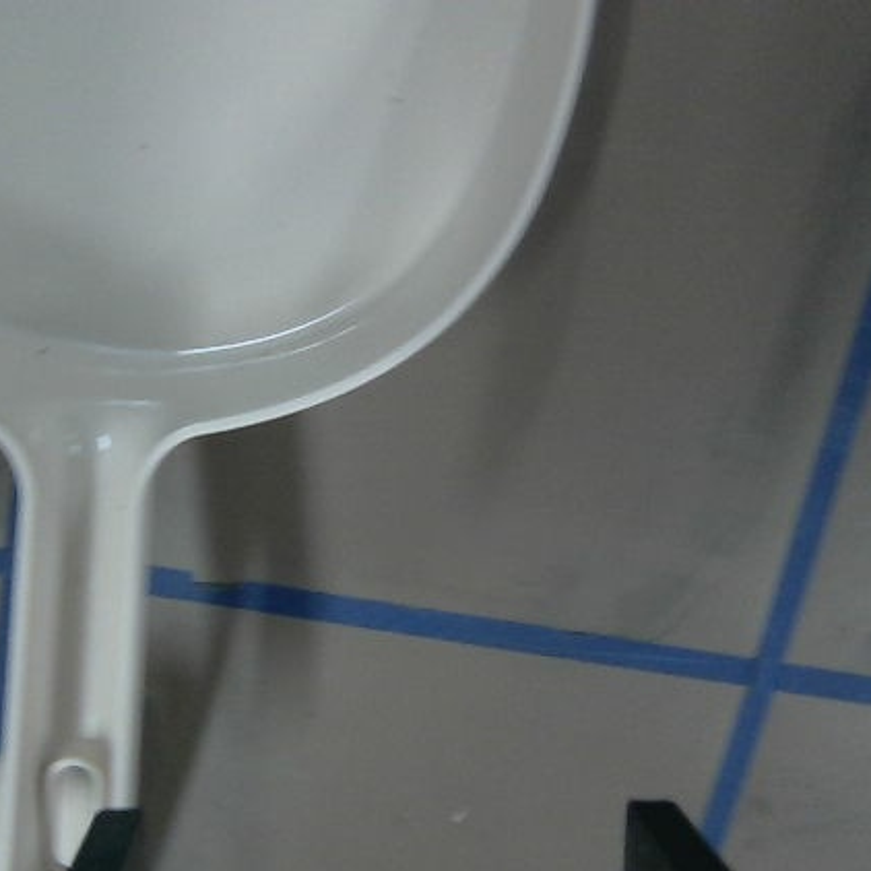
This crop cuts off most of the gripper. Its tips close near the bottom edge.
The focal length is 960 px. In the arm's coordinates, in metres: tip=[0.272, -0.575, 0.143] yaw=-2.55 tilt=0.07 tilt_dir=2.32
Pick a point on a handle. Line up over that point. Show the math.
Handle: pixel (65, 764)
Going straight down, the gripper lands at: (349, 599)
Gap right in the picture ≈ -0.071 m
Gap up in the picture ≈ -0.016 m
Picture right, in the arm's axes = (cos(yaw), sin(yaw)) = (cos(-2.55), sin(-2.55)) = (-0.830, -0.558)
Picture up, in the arm's axes = (-sin(yaw), cos(yaw)) = (0.558, -0.830)
Move = gap right * picture right + gap up * picture up = -0.071 * (-0.830, -0.558) + (-0.016) * (0.558, -0.830) = (0.050, 0.053) m
Target = tip + move = (0.272, -0.575) + (0.050, 0.053) = (0.322, -0.522) m
Length of the move = sqrt(0.050^2 + 0.053^2) = 0.073 m
Lined up before moving (within 0.02 m)? 0.073 >= 0.02, so no
